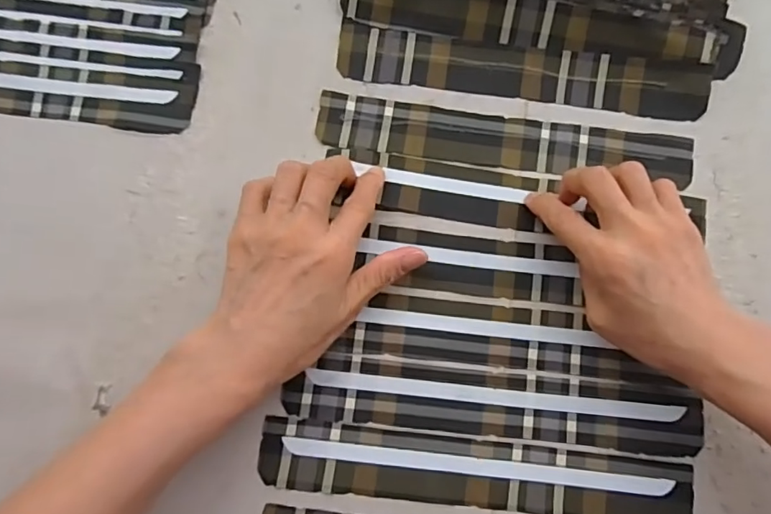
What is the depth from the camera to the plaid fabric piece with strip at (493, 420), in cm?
33.0
